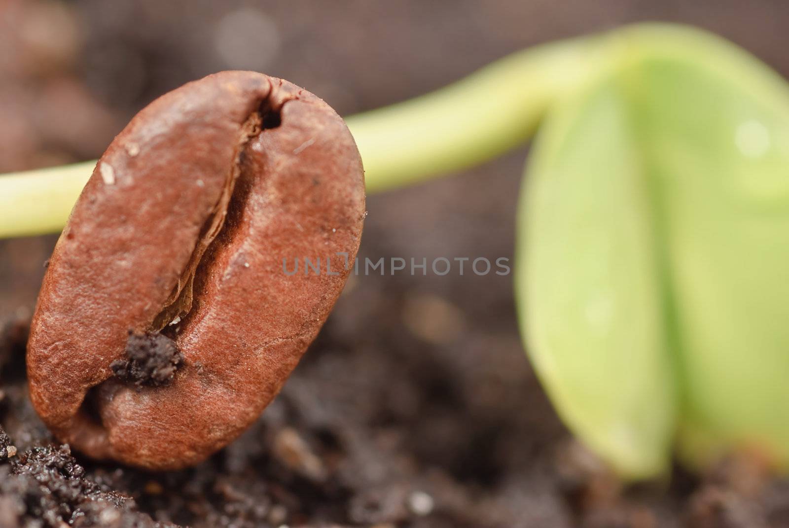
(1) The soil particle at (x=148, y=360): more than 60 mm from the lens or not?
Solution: No
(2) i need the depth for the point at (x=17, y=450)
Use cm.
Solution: Around 2.8 cm
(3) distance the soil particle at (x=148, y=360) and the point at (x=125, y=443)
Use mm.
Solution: Around 3 mm
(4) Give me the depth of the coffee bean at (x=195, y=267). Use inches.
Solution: Around 1.1 in
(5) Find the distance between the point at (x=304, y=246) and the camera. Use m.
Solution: Around 0.026 m
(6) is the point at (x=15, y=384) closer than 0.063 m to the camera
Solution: Yes
